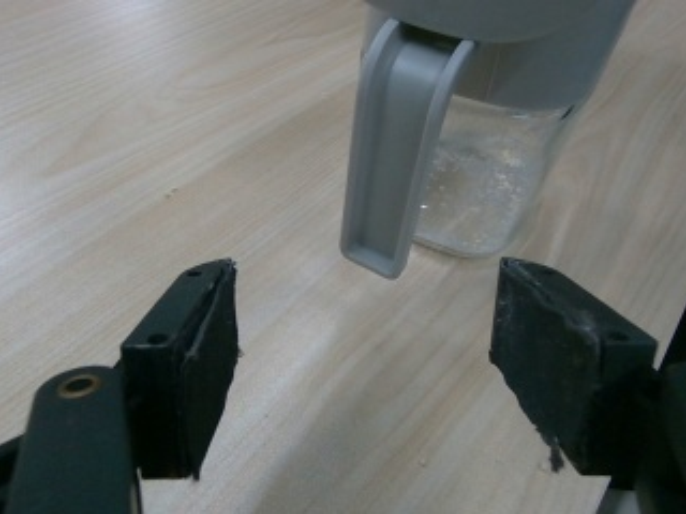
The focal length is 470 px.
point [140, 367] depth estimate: 2.7 in
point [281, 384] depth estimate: 5.9 in
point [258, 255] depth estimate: 7.2 in
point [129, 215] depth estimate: 7.7 in
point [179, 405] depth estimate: 2.8 in
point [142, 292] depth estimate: 6.7 in
